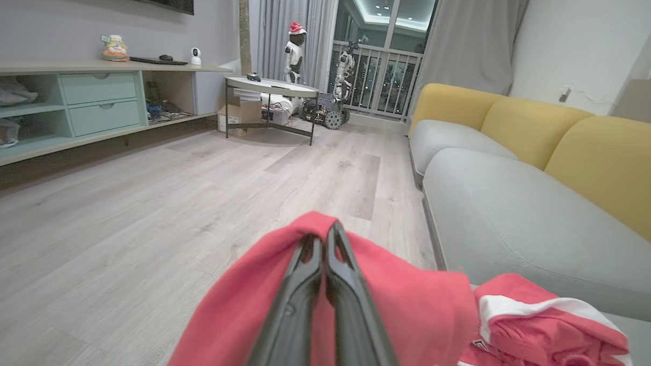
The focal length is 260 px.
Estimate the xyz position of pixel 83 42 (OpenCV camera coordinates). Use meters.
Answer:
(-1.425, -0.829, 1.516)

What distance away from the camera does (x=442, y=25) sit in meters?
3.064

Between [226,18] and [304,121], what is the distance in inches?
51.83

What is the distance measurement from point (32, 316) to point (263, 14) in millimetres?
3493

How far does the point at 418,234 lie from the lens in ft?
4.209

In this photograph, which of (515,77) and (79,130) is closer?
(79,130)

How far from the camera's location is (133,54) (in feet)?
6.022

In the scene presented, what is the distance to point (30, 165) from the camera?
135.9 centimetres

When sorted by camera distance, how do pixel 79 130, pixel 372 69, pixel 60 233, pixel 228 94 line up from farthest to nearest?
pixel 372 69 → pixel 228 94 → pixel 79 130 → pixel 60 233

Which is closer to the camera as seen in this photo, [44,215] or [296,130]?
[44,215]

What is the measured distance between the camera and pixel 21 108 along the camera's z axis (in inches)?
43.85

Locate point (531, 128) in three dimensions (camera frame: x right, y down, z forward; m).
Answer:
(1.307, -0.344, 1.701)

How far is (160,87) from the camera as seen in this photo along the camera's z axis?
81.23 inches

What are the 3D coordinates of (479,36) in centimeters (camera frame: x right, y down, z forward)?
(169.6, -162.1, 295.7)

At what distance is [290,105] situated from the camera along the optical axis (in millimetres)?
3237

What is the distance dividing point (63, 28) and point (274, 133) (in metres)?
1.590

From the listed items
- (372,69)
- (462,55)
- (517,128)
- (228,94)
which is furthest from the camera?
(372,69)

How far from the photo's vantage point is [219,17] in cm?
256.7

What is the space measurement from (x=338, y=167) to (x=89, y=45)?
1735mm

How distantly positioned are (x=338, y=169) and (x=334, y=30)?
2.402 metres

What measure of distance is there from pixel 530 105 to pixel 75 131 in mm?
2719

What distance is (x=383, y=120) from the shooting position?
370.8cm

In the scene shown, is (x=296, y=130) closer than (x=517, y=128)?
No
